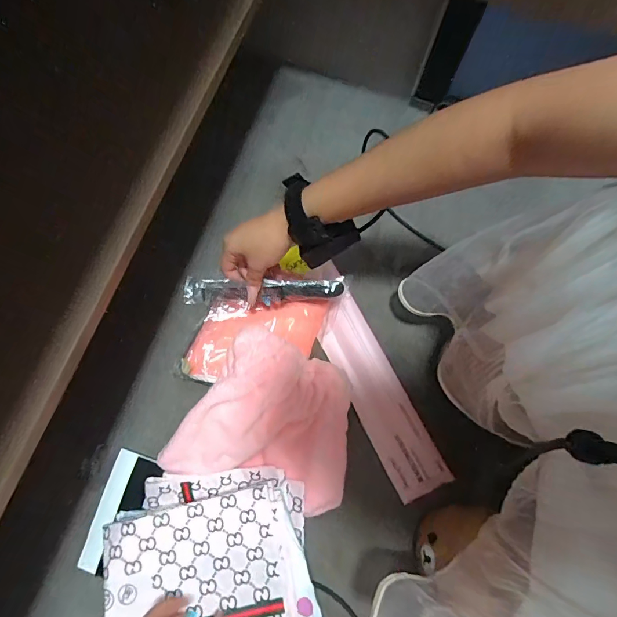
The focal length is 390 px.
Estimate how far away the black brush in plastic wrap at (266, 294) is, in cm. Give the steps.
Edge pixels: (182, 291), (343, 292)
Real span ~ 20.1 cm
Span in the image = sqrt((343 - 182)**2 + (292 - 291)**2) = 161 px
Distance = focal length * real span / span in the image = 390 * 20.1 / 161 = 48.7 cm
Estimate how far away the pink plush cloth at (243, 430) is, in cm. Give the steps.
Edge pixels: (161, 449), (340, 505)
Real span ~ 21.4 cm
Span in the image = sqrt((340 - 161)**2 + (505 - 449)**2) = 188 px
Distance = focal length * real span / span in the image = 390 * 21.4 / 188 = 44.4 cm
